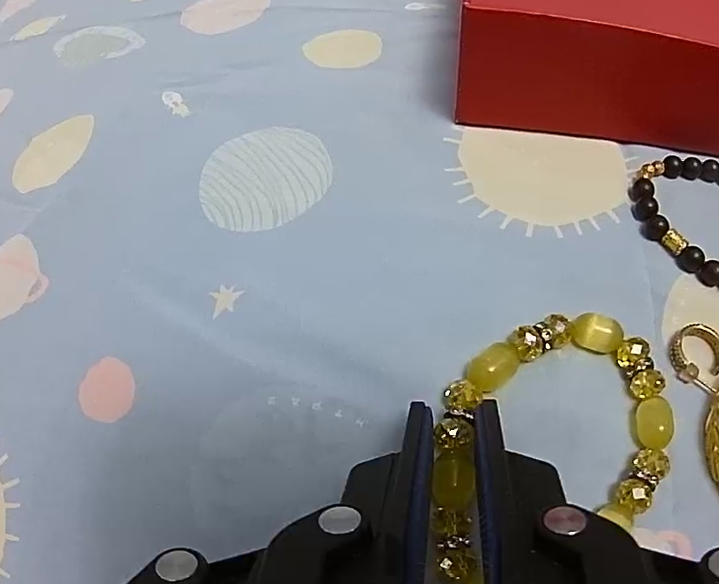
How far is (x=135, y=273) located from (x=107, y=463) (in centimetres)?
6.0

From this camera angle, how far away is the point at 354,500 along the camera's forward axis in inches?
3.38

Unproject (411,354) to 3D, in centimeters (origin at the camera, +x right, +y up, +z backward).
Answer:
(1.3, -1.6, -13.9)

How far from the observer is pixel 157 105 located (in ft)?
0.677

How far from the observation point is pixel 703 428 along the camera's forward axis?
117 mm

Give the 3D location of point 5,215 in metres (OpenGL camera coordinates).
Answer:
(-0.146, 0.029, -0.182)

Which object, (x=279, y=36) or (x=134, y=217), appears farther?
(x=279, y=36)

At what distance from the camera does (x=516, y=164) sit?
0.564 feet

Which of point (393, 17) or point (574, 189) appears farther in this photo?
point (393, 17)

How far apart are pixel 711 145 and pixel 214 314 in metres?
0.184

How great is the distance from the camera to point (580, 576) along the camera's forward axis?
2.33 inches

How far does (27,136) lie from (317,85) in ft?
0.462

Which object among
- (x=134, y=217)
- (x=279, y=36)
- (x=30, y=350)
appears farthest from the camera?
(x=279, y=36)

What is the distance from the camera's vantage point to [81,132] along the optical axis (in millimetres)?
204

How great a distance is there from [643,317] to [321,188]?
108 mm

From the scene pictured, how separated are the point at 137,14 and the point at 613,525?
320mm

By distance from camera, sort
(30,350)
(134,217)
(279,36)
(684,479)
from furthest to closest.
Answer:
(279,36), (134,217), (30,350), (684,479)

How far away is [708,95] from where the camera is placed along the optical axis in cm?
14.7

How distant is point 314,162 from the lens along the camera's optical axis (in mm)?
180

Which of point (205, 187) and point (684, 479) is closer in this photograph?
point (684, 479)

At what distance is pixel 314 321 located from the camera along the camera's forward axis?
146 millimetres

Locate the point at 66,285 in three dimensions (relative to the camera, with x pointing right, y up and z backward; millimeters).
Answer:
(-99, 2, -160)

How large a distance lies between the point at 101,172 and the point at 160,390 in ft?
0.321
